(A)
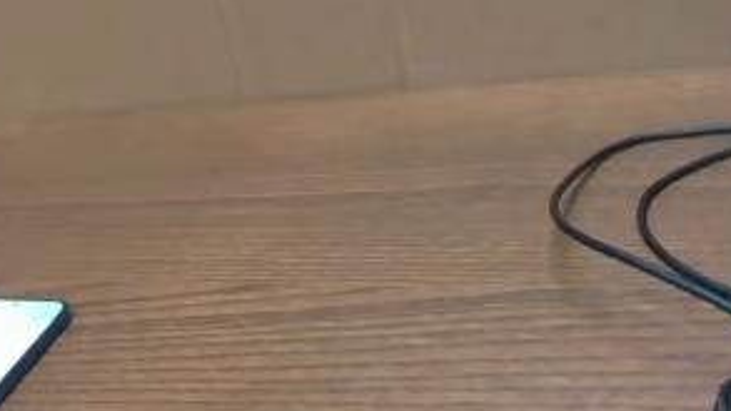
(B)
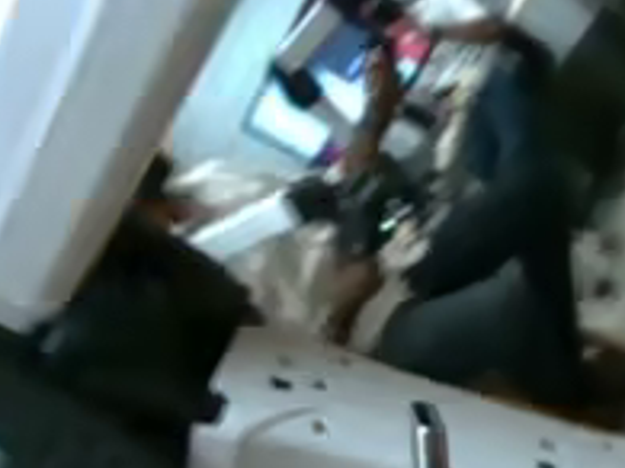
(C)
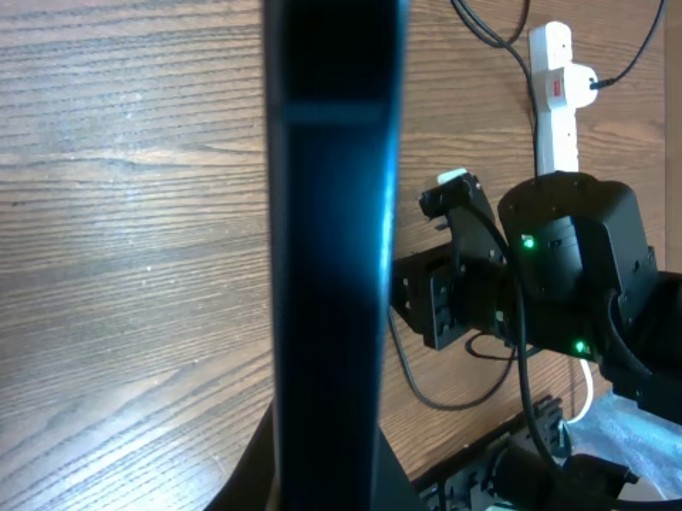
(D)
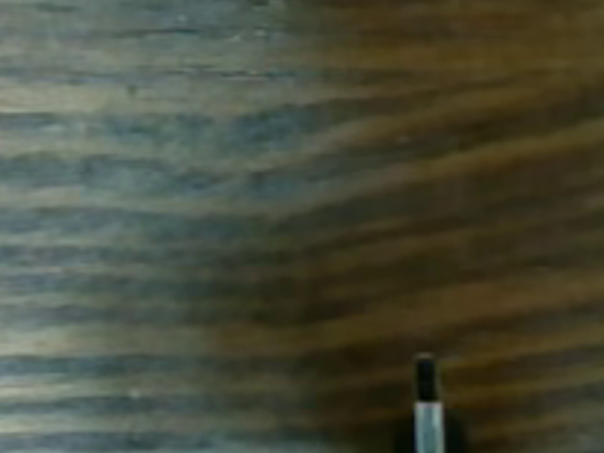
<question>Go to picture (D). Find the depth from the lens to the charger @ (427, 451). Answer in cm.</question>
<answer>9.0 cm.</answer>
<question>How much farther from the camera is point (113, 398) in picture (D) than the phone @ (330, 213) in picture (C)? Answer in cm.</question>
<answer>4.9 cm.</answer>
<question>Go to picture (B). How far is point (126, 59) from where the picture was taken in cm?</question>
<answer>29.9 cm.</answer>
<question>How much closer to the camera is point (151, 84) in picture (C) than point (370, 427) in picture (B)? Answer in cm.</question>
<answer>7.1 cm.</answer>
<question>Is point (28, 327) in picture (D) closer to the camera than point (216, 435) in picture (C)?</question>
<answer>Yes.</answer>
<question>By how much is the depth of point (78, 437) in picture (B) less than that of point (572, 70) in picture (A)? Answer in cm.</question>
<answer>22.4 cm.</answer>
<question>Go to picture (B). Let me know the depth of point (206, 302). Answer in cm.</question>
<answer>40.8 cm.</answer>
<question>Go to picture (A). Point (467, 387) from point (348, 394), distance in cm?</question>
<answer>5.3 cm.</answer>
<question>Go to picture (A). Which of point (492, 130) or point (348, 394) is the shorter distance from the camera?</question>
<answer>Point (348, 394).</answer>
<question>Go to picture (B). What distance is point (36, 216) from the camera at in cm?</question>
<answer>34.6 cm.</answer>
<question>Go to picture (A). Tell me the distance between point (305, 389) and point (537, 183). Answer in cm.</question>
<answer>20.1 cm.</answer>
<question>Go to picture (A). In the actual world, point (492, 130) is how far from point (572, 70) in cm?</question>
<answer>9.8 cm.</answer>
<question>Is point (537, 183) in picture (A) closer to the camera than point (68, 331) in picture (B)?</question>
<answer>No.</answer>
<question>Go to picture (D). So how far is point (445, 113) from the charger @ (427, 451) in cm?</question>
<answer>3.2 cm.</answer>
